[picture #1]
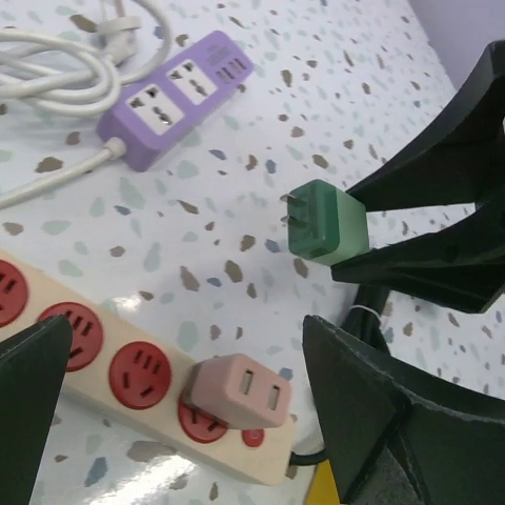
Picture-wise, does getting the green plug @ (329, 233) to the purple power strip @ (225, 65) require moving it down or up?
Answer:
Up.
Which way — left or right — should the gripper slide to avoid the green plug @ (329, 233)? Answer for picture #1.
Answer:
Left.
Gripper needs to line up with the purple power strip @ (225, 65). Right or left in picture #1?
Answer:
Right.
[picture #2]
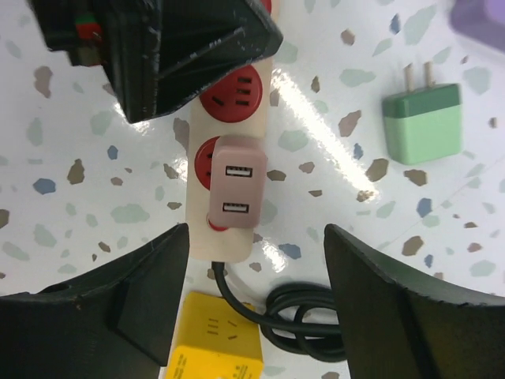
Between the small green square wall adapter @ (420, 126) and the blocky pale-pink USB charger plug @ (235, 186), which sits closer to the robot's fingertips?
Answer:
The blocky pale-pink USB charger plug.
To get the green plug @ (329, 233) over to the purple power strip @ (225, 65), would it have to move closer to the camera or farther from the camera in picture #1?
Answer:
Farther.
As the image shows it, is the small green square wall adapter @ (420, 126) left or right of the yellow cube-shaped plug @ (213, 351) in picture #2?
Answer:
Right.
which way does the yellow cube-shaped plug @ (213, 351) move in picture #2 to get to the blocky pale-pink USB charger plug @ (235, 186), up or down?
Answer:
Up.
